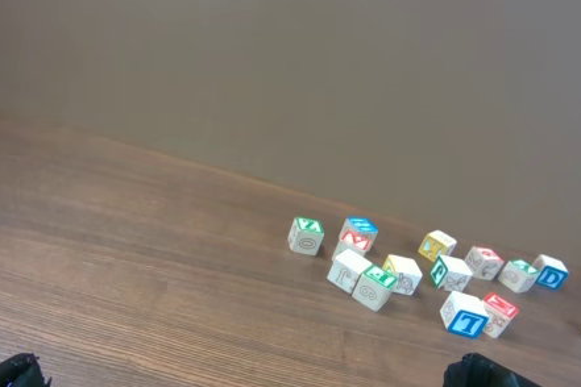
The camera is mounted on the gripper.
Input: Interpolating halfway from the green-faced cube at (306,236) toward the small red-faced pale wooden cube at (502,309), is the new point to the right or left of where you started?
Output: right
Input: If a hand at the photo's centre retreats from the small red-faced pale wooden cube at (502,309), does it go left or right?
Output: left
